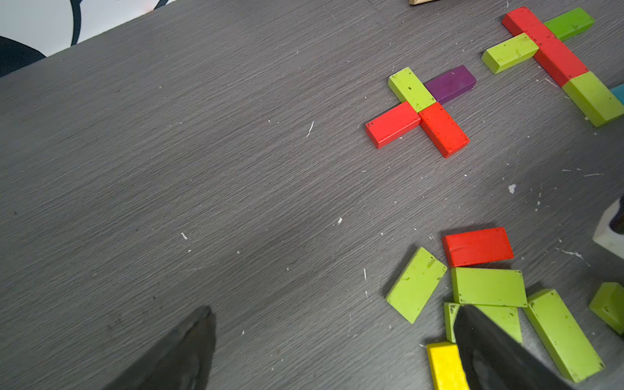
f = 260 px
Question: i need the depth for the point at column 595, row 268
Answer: approximately 23.0 cm

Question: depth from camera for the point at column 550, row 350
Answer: approximately 21.5 cm

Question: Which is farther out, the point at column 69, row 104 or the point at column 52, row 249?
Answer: the point at column 69, row 104

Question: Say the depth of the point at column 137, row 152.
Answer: approximately 35.2 cm

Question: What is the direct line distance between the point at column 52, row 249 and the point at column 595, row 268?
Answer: approximately 58.4 cm

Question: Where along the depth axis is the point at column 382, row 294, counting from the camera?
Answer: approximately 25.4 cm

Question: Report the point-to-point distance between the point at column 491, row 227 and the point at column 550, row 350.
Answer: approximately 10.5 cm

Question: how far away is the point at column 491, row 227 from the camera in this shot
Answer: approximately 25.5 cm

